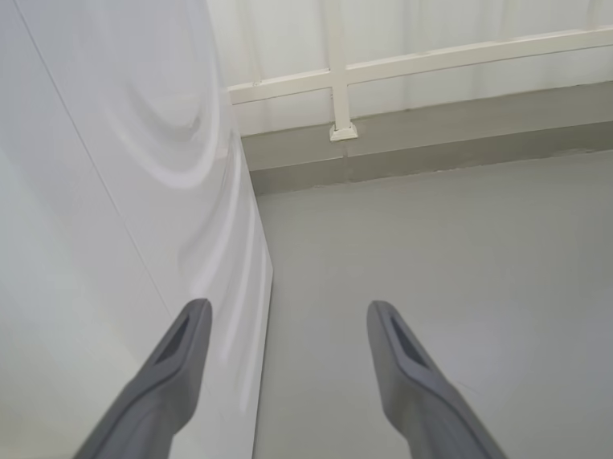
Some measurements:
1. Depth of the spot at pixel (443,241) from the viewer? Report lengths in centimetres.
About 77.1 cm from the camera.
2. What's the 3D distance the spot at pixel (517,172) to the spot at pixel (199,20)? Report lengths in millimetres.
781 mm or so.
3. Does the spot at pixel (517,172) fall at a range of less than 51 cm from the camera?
no
